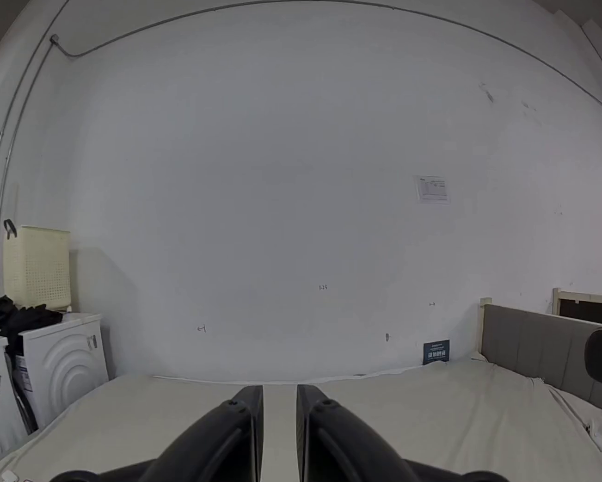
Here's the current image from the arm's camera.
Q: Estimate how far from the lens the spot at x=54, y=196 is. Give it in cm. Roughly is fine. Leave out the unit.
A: 134
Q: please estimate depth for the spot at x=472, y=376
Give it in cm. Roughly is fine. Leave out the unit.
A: 97
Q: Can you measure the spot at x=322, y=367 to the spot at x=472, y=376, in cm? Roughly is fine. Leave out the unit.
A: 77
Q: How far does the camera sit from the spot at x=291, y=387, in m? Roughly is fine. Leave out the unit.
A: 1.09
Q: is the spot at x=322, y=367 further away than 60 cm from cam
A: yep
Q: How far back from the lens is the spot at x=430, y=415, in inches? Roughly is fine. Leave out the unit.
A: 29
